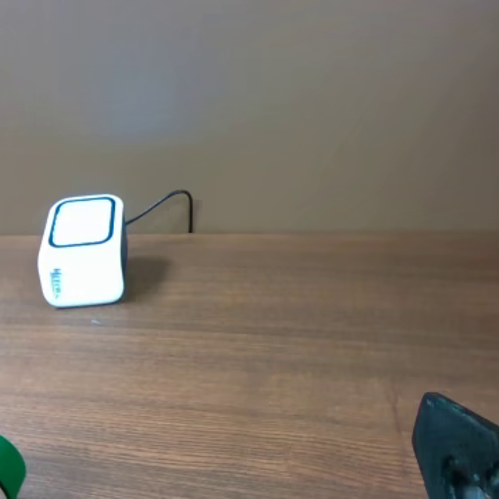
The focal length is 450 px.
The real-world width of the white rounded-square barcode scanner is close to 0.09 m.
